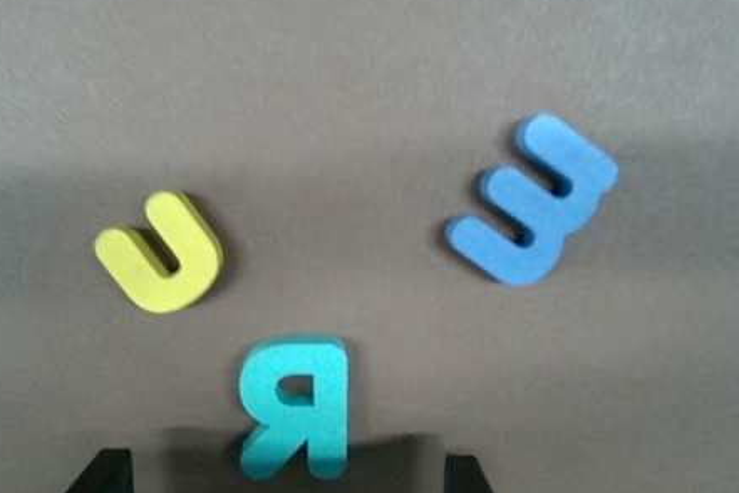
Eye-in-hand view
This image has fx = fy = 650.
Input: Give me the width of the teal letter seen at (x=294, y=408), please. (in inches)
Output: Around 1.0 in.
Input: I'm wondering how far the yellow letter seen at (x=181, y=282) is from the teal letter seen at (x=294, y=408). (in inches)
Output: Around 1.6 in.
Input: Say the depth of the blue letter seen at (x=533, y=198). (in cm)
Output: Around 14.6 cm.
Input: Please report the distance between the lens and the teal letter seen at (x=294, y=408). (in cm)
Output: Around 15.4 cm.
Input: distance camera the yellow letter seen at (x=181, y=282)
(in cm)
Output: Around 14.8 cm.
